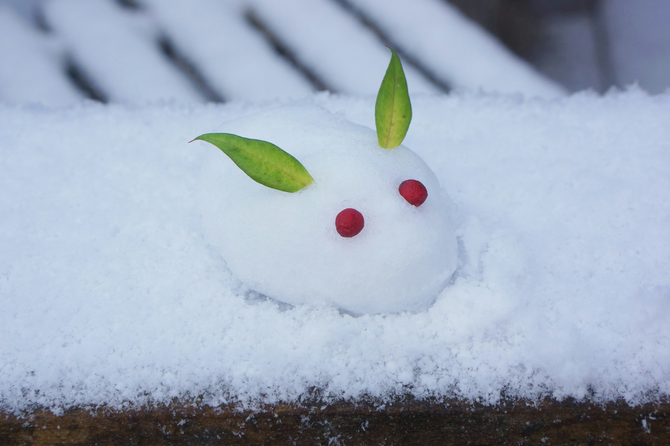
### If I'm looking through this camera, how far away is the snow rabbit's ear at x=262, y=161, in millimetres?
203 mm

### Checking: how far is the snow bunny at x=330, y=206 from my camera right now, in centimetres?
20.9 cm

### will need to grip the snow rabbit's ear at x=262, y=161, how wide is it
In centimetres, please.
1.3 cm

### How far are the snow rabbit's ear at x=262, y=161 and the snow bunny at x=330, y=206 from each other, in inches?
1.0 in

